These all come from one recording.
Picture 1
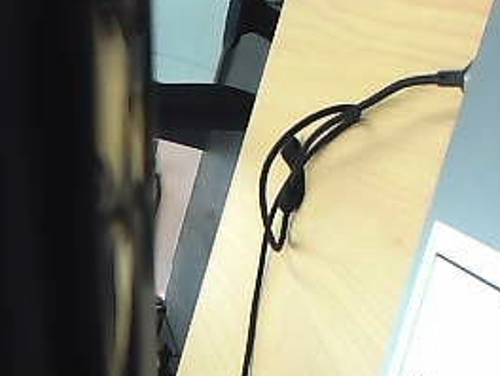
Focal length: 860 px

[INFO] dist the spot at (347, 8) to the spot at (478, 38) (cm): 16.9
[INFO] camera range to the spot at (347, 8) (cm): 48.0
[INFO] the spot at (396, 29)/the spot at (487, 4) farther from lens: spot at (396, 29)
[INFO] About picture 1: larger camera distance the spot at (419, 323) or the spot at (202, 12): spot at (202, 12)
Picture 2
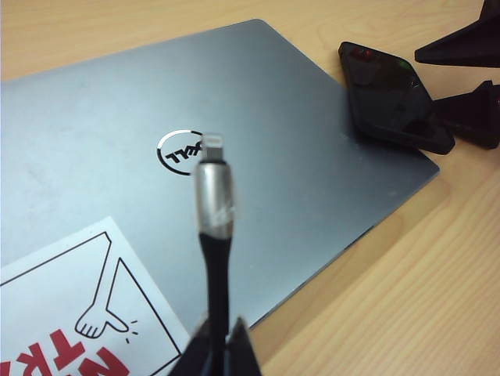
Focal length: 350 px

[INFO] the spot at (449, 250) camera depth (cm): 25.8
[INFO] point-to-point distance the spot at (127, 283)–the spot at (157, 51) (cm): 19.8
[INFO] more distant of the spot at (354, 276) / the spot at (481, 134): spot at (481, 134)
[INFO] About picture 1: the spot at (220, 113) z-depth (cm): 157.5
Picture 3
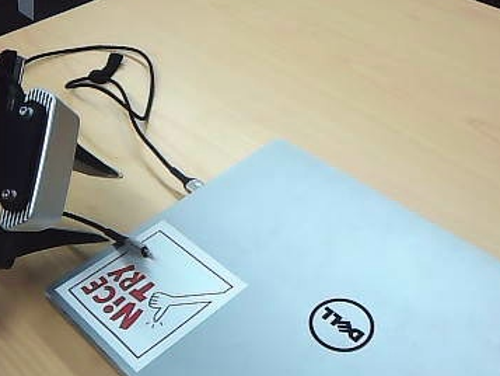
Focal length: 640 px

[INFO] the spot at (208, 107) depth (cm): 61.2
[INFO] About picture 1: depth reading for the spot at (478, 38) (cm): 32.0
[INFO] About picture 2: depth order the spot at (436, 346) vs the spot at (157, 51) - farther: spot at (157, 51)
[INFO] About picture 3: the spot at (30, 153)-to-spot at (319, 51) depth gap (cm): 34.5
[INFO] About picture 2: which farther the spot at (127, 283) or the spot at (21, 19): spot at (21, 19)
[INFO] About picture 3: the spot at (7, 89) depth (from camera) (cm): 38.3
